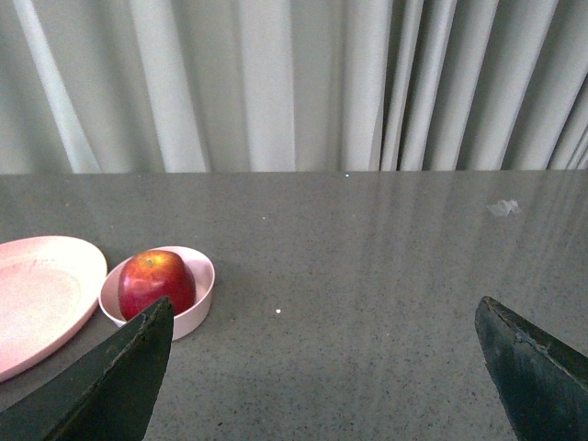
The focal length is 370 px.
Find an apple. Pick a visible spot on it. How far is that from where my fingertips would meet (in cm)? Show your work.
Where the fingertips would meet: at (323, 307), depth ≈ 10.0 cm
Apple: at (153, 275), depth ≈ 35.8 cm
Forward = object depth - fingertip depth = 35.8 - 10.0 = 25.8 cm
Right of the fingertips ≈ -14.6 cm
Down from the fingertips ≈ 2.7 cm
Straight-line distance = sqrt(forward^2 + right^2 + down^2) = sqrt(25.8^2 + (-14.6)^2 + 2.7^2) = 29.8 cm
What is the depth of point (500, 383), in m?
0.090
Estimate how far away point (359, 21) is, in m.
0.564
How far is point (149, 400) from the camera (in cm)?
8.7
